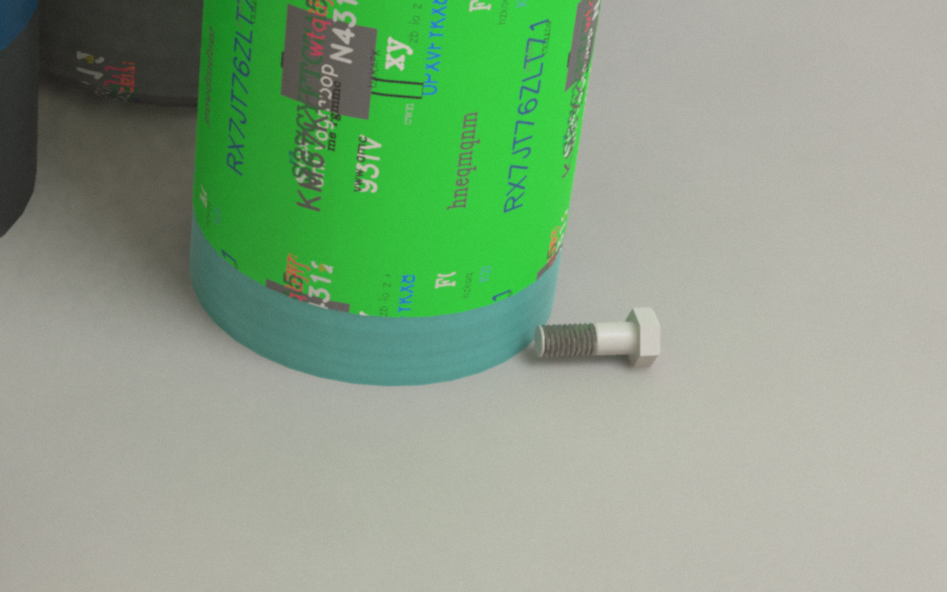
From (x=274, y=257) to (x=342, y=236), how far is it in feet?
0.05

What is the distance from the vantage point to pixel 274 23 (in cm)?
42.7

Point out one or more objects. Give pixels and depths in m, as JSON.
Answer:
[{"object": "bolt", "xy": [604, 338], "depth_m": 0.468}]

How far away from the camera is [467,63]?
16.71 inches

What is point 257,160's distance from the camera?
1.453ft

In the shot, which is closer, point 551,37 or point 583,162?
point 551,37

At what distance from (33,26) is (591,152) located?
11.9 centimetres

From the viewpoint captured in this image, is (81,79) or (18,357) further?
(81,79)

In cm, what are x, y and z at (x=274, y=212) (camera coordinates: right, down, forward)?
(-3.4, -1.4, 44.6)

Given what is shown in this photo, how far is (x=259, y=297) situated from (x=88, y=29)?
0.280ft

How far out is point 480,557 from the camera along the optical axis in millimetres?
426

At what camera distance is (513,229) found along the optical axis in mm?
451

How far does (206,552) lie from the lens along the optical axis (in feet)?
1.38

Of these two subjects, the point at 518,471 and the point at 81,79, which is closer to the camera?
the point at 518,471

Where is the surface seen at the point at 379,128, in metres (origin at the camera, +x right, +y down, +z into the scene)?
(-0.015, -0.027, 0.430)

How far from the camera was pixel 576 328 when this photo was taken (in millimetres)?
469

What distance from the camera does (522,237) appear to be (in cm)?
45.4

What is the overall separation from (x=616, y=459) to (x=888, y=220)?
102 millimetres
